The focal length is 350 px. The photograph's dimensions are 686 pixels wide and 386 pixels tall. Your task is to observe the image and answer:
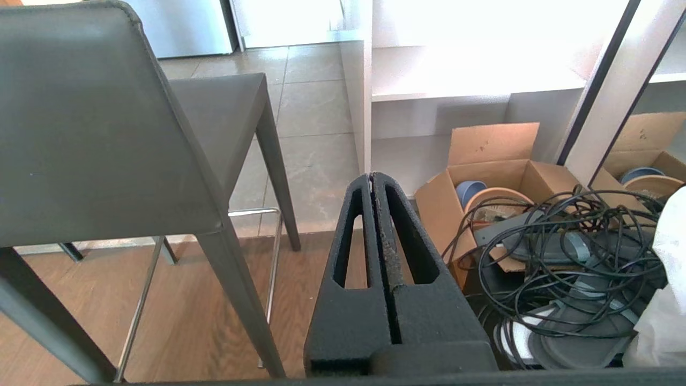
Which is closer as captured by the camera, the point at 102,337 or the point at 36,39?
the point at 36,39

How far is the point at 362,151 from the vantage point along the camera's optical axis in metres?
1.040

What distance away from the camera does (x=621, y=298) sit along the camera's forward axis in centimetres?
55.0

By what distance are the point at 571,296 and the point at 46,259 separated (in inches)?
57.12

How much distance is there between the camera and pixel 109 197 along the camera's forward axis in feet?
1.258

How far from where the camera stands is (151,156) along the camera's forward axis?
355mm

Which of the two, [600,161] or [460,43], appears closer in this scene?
[600,161]

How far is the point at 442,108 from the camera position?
4.170ft

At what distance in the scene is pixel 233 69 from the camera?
2.237 m

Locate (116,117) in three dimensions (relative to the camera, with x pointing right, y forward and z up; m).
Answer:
(-0.217, 0.324, 0.072)

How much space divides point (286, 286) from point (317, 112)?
3.326 ft

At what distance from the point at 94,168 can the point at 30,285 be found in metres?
0.327

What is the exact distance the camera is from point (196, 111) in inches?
23.67

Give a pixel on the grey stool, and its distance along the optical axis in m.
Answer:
(91, 123), 0.326 m

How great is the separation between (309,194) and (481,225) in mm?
632

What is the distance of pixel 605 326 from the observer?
0.528 metres

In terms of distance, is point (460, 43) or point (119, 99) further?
point (460, 43)

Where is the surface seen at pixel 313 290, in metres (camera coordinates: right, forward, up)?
(-0.089, 0.983, -0.274)
